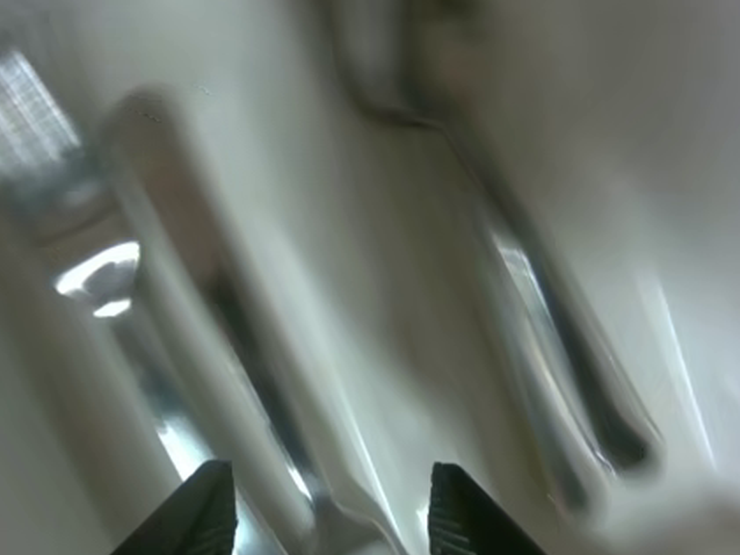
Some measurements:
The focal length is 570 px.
<question>How far do you reckon point x=261, y=494 is from point x=326, y=346 (inches)? Just the number.</question>
<answer>1.8</answer>
<question>How far do you reckon point x=4, y=2 is from point x=500, y=178 (inches)? Just the number.</question>
<answer>5.5</answer>
<question>How far do you reckon point x=457, y=11 is from point x=619, y=324 (inches)? Just the number.</question>
<answer>4.2</answer>
